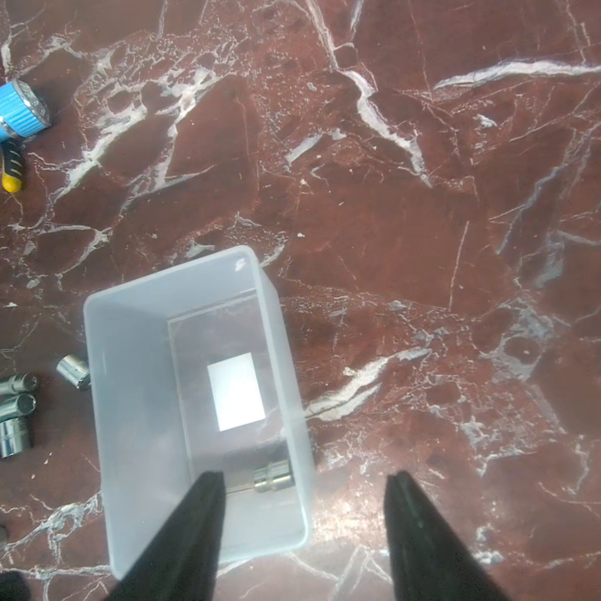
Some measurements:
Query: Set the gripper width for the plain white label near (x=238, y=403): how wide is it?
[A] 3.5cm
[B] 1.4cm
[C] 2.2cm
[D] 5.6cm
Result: A
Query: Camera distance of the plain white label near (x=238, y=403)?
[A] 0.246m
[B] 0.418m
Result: A
